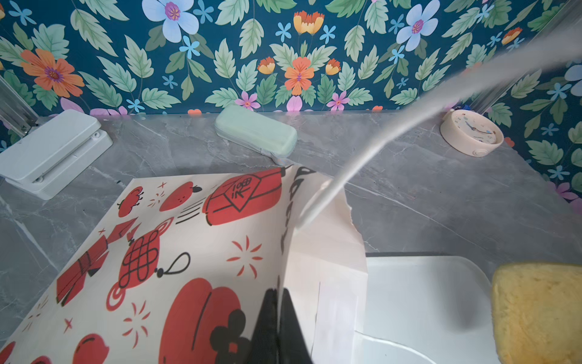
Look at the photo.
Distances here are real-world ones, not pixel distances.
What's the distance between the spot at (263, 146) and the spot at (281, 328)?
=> Just about 34.9 centimeters.
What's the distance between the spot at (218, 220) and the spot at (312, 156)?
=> Just about 31.3 centimeters.
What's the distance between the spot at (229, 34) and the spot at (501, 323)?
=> Just about 55.5 centimeters.
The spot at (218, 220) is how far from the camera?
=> That's 16.6 centimeters.
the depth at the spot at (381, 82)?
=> Looks like 53.1 centimeters.
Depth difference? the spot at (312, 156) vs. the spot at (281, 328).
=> Around 37.1 centimeters, I think.
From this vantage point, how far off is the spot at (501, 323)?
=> About 21.2 centimeters from the camera.
